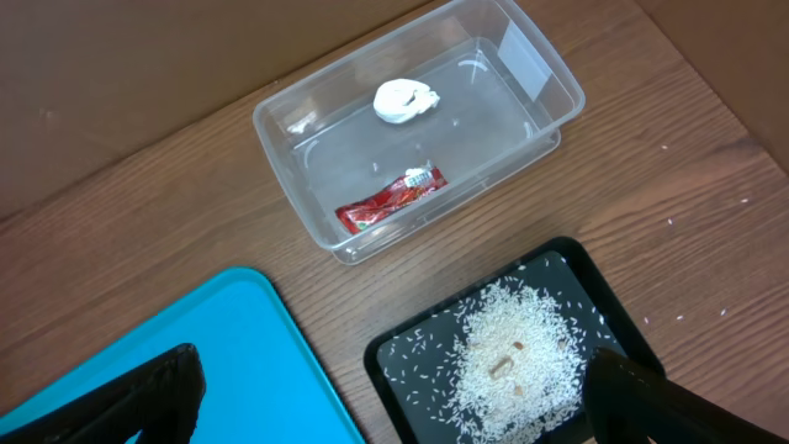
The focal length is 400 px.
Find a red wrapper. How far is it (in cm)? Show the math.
Pixel: (423, 179)
Opposite edges: (342, 223), (439, 171)
Span in pixels = sqrt((439 - 342)^2 + (223 - 171)^2) = 110 px
Real span: about 13.5 cm
Depth = focal length * real span / span in pixels = 400 * 13.5 / 110 = 49.1 cm
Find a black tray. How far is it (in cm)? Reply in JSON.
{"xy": [560, 270], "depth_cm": 46.9}
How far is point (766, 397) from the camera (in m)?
0.43
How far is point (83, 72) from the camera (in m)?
0.40
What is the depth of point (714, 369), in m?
0.44
